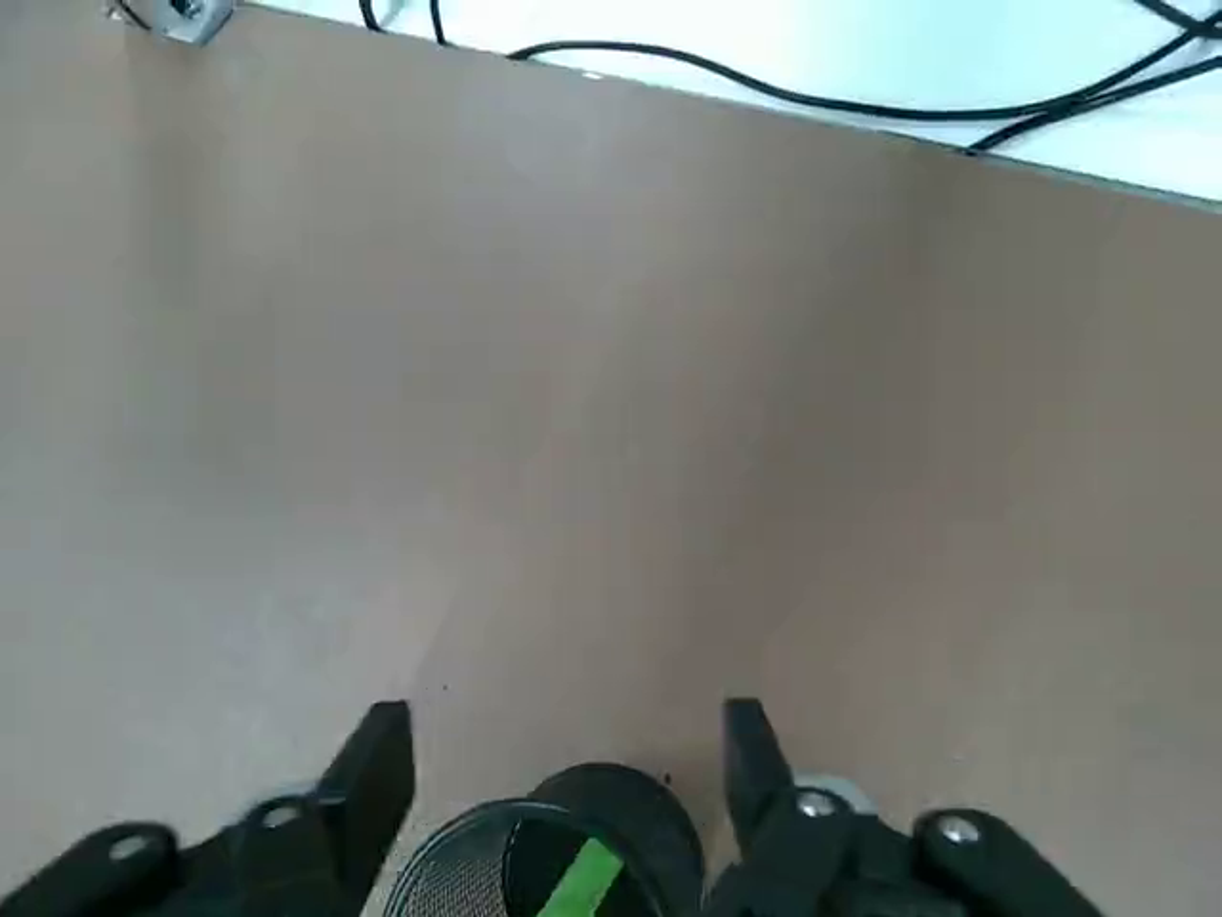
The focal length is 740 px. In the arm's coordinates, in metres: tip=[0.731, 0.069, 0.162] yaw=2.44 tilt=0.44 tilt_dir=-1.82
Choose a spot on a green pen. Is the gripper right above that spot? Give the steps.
Green pen: at (589, 874)
Where the gripper would land: (671, 696)
Offset right in the image ≈ -0.028 m
Offset up in the image ≈ -0.060 m
Image right, in the arm's axes = (cos(yaw), sin(yaw)) = (cos(2.44), sin(2.44)) = (-0.764, 0.645)
Image up, in the arm's axes = (-sin(yaw), cos(yaw)) = (-0.645, -0.764)
Move = offset right × image right + offset up × image up = -0.028 × (-0.764, 0.645) + (-0.060) × (-0.645, -0.764) = (0.060, 0.028) m
Target = tip + move = (0.731, 0.069) + (0.060, 0.028) = (0.791, 0.097) m
Length of the move = √(0.060² + 0.028²) = 0.066 m
Lined up (within 0.02 m)? 0.066 ≥ 0.02, so no
